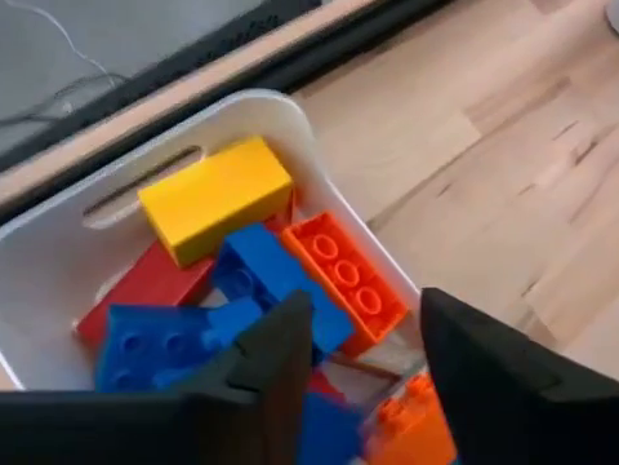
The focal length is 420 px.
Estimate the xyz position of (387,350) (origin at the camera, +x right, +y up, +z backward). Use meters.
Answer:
(0.042, -0.063, -0.220)

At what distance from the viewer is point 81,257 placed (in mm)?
182

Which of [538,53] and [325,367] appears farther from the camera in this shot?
[538,53]

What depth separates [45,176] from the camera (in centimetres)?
22.8

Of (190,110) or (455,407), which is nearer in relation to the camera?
(455,407)

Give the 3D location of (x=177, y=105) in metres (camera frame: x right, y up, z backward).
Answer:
(-0.077, 0.074, -0.247)

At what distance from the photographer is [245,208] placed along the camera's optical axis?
182 mm

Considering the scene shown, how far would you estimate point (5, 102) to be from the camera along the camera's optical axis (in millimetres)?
1169

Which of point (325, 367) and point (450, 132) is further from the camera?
point (450, 132)

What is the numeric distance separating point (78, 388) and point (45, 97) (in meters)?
1.283

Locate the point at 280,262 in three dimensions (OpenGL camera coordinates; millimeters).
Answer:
(-12, -13, -179)

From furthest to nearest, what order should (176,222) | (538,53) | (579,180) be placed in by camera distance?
(538,53), (579,180), (176,222)

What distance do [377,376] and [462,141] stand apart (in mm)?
163

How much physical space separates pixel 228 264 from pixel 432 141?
16.4cm

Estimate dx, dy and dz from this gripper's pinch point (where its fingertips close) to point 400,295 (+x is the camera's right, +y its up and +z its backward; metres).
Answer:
(0.027, -0.009, -0.081)

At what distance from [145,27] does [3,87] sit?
42.4 cm

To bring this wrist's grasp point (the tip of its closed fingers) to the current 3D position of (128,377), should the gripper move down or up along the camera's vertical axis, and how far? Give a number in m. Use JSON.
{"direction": "down", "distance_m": 0.037}

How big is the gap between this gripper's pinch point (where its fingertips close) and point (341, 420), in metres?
0.068

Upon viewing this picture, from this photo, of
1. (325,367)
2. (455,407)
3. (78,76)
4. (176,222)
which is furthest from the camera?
(78,76)

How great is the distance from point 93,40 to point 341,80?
4.143 feet

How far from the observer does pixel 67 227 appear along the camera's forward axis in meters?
0.169

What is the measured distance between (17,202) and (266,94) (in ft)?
0.485

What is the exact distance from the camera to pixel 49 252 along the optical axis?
0.168m

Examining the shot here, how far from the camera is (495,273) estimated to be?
25.1 centimetres

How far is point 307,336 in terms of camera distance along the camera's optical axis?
0.091 metres

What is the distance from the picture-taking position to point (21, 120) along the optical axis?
1.153 metres

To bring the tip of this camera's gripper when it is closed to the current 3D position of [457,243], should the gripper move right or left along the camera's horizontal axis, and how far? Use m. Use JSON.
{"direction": "right", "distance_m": 0.077}
